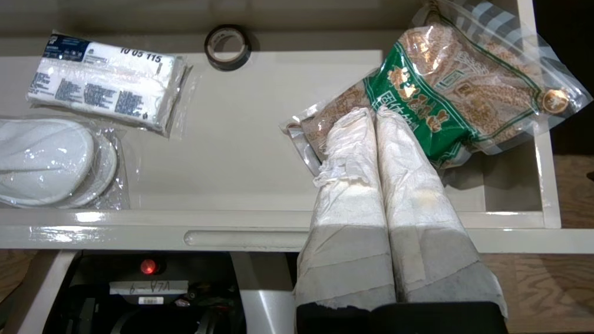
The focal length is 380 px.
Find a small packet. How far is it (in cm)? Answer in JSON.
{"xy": [115, 82], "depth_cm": 48.8}
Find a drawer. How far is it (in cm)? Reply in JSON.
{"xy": [324, 1], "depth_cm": 46.4}
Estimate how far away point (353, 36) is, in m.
0.53
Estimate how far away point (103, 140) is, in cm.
49.1
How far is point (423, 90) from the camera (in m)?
0.42
